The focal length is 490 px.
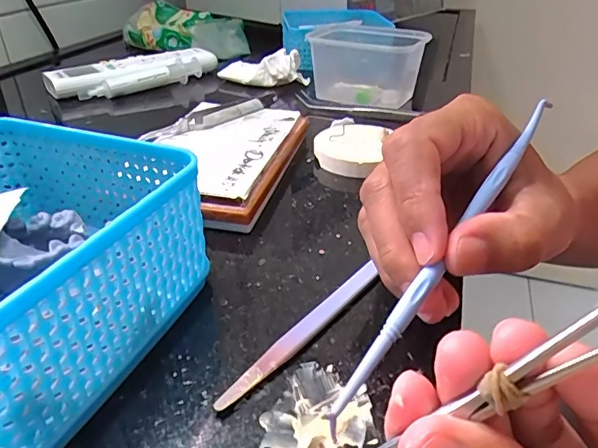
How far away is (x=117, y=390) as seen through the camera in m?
0.18

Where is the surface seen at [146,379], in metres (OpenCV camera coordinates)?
(-0.059, 0.060, 0.187)

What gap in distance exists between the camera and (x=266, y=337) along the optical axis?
0.21 meters

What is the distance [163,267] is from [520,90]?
129.6 centimetres

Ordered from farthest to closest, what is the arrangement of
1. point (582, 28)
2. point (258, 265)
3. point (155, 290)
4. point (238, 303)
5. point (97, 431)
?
point (582, 28), point (258, 265), point (238, 303), point (155, 290), point (97, 431)

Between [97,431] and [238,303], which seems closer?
[97,431]

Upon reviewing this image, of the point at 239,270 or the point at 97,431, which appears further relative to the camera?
the point at 239,270

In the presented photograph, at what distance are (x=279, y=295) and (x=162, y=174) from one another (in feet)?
0.26

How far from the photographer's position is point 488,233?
0.542 feet

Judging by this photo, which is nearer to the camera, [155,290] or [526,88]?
[155,290]

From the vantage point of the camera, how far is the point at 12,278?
204 millimetres

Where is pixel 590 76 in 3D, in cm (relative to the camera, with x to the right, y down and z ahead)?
(77.1, -39.1, 128.4)

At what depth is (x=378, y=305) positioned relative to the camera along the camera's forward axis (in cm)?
22.4

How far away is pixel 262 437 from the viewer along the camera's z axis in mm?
167

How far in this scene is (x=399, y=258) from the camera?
174 mm

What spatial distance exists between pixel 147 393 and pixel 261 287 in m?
0.07

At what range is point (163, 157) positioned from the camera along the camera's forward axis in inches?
8.56

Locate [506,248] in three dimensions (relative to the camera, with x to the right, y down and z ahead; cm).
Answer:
(7.1, 0.8, 16.5)

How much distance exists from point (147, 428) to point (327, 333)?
0.08 m

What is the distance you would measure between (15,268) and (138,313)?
60 millimetres

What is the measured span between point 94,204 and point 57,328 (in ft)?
0.38

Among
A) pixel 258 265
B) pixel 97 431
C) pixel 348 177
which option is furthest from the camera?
pixel 348 177

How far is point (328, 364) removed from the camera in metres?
0.19
